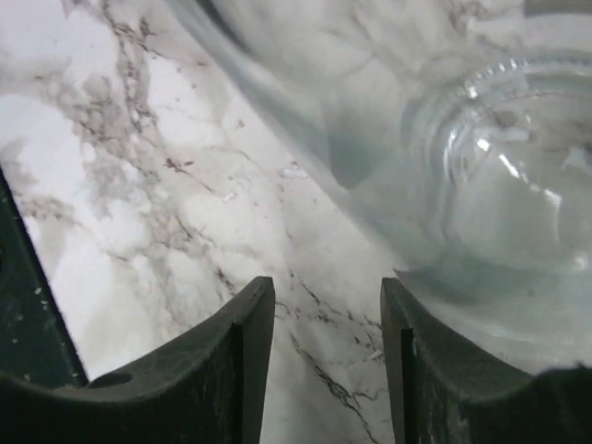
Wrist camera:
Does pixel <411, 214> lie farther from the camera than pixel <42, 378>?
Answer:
No.
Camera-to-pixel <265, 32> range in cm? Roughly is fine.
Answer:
Looks like 22 centimetres.
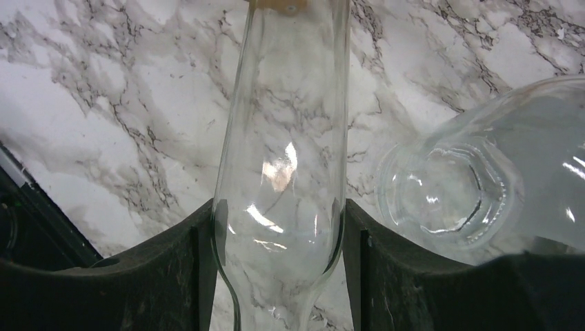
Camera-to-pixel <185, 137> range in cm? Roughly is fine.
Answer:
Looks like 25 centimetres.
